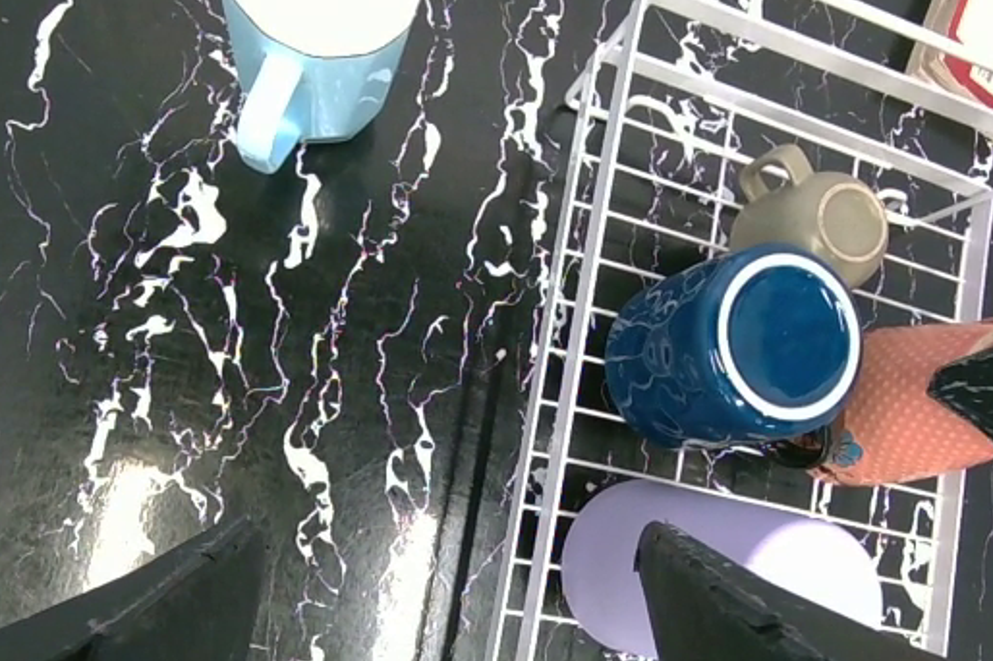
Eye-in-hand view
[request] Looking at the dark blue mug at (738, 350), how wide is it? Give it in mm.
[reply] Close to 79 mm.
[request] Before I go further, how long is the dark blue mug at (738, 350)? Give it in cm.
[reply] My estimate is 11.3 cm.
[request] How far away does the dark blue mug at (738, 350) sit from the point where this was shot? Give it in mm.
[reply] Estimated at 305 mm.
